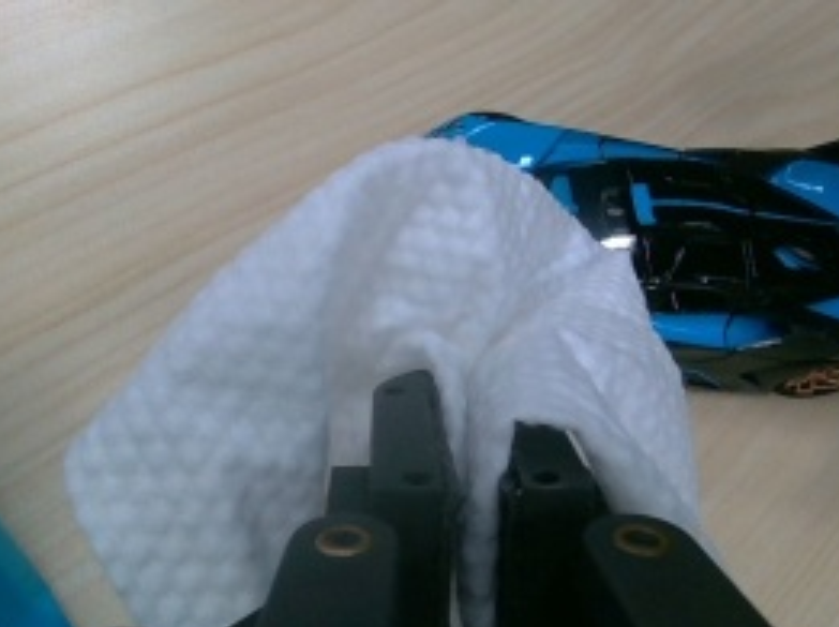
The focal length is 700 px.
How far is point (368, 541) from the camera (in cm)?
6.9
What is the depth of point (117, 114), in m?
0.183
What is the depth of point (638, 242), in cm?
16.2
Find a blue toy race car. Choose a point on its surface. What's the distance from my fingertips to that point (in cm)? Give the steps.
Where the fingertips would meet: pixel (449, 425), depth ≈ 11.2 cm
Blue toy race car: pixel (731, 242), depth ≈ 16.4 cm
Forward = object depth − fingertip depth = 16.4 − 11.2 = 5.2 cm
Right of the fingertips ≈ 7.2 cm
Down from the fingertips ≈ -4.0 cm
Straight-line distance = √(forward² + right² + down²) = √(5.2² + 7.2² + (-4.0)²) = 9.7 cm
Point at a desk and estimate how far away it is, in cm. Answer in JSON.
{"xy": [24, 146], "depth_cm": 17.4}
